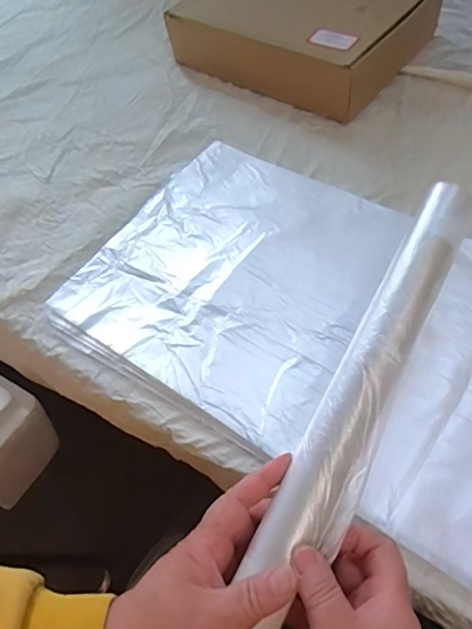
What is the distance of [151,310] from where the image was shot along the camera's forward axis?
1.616 feet

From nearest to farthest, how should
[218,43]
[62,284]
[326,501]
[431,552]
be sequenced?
[326,501] < [431,552] < [62,284] < [218,43]

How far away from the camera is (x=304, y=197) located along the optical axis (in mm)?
563

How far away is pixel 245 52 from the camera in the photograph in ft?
2.103

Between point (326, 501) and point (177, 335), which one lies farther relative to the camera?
point (177, 335)

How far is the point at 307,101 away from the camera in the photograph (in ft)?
2.151

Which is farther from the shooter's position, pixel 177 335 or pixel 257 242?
pixel 257 242

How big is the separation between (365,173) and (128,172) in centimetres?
29.6

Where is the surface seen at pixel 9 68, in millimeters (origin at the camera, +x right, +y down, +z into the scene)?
(-356, -387, 772)

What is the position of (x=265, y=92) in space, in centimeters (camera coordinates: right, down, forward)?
(4.2, -31.6, 68.9)

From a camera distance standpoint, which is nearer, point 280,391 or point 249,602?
point 249,602

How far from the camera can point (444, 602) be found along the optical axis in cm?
34.9

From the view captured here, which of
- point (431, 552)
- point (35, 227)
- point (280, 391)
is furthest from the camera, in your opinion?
point (35, 227)

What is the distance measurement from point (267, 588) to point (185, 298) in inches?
10.99

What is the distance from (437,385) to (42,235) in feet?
1.495

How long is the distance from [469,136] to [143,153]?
0.413 m

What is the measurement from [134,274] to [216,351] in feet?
0.433

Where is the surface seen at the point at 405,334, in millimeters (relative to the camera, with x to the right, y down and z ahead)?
(120, 14, 346)

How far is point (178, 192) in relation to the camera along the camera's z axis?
0.578 meters

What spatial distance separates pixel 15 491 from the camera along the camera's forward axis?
1.938ft

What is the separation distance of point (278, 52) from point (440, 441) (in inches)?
19.54

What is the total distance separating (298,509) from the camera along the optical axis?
0.324 meters

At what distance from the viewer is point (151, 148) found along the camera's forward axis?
64.5 cm
